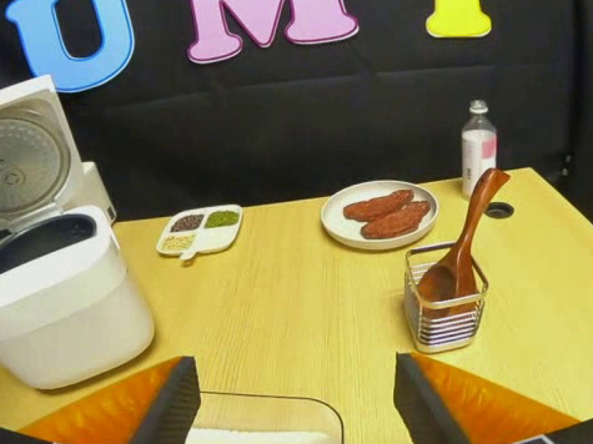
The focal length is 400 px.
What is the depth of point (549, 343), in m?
0.356
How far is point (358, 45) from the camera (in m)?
0.775
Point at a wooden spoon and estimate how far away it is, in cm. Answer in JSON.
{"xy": [447, 282], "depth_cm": 41.2}
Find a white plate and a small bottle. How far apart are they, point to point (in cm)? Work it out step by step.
White plate: pixel (342, 226), depth ≈ 67.8 cm
Small bottle: pixel (475, 132), depth ≈ 62.7 cm
Offset across the image ≈ 29.1 cm
Depth offset = 67.8 − 62.7 = 5.1 cm
Straight-line distance = √(offset across the image² + depth offset²) = √(29.1² + 5.1²) = 29.5 cm
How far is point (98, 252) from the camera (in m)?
0.393
